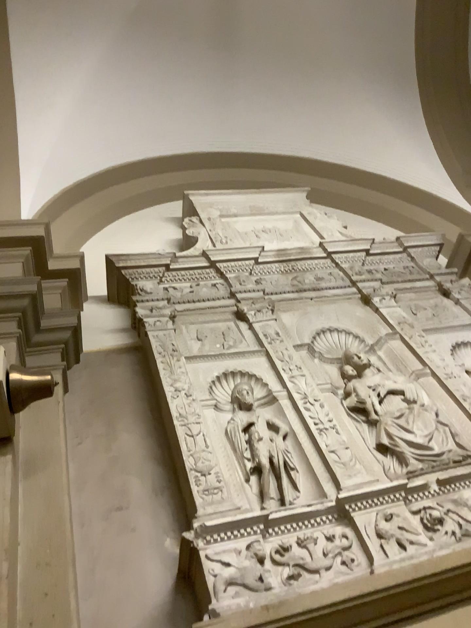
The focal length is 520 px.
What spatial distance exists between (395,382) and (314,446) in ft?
2.04

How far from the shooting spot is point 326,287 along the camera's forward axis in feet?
10.6

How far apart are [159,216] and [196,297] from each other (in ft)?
4.43

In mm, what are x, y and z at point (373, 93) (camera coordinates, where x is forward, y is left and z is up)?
(4422, -1152, 1851)

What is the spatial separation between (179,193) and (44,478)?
2.89 metres

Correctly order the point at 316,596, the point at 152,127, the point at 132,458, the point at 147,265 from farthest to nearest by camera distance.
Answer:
the point at 152,127
the point at 147,265
the point at 132,458
the point at 316,596

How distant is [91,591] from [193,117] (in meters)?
3.68

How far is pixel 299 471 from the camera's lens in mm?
2129

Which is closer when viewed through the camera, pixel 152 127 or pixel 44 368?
pixel 44 368

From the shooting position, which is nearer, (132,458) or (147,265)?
(132,458)

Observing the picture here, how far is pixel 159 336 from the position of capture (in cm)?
264

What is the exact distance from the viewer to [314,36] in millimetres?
4375

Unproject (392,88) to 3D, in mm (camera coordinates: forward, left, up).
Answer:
(4371, -1302, 1871)

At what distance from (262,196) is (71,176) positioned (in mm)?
1402

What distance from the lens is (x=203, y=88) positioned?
4363 millimetres

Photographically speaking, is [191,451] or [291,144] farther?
[291,144]

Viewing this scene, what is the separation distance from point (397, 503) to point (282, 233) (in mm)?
2189

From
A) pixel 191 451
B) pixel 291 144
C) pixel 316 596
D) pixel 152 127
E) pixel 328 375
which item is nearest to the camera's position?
pixel 316 596

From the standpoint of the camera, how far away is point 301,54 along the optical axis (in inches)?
174

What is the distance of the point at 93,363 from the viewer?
107 inches

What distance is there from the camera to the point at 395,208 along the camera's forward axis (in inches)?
174

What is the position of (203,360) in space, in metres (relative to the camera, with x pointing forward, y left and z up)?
(2.59, 0.16, -0.24)

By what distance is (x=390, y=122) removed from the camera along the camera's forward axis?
443 cm
